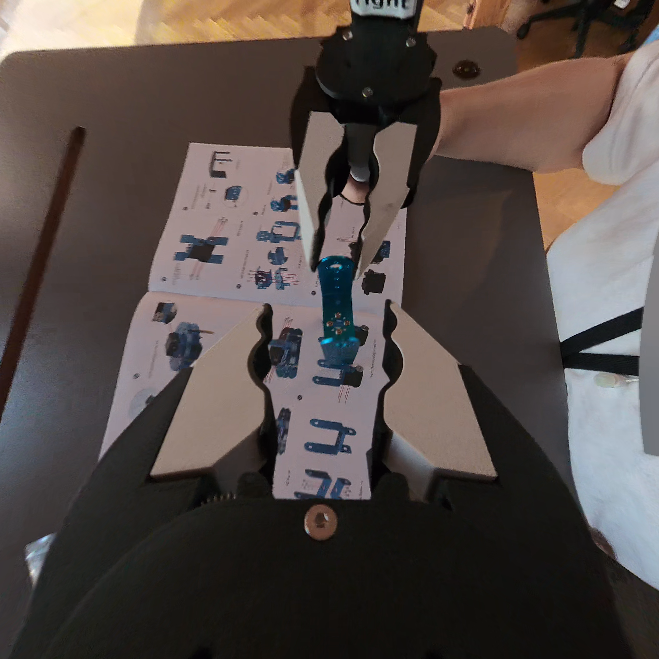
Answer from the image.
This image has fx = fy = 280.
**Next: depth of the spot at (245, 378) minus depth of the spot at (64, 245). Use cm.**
-25.0

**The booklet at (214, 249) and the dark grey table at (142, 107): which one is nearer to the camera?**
booklet

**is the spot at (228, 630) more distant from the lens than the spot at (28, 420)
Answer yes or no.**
no

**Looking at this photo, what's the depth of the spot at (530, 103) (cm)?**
27.5

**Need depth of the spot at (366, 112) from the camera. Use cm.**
18.1

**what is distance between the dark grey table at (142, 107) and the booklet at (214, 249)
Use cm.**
25.5

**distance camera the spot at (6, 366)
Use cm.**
30.7

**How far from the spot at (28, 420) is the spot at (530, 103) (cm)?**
60.7

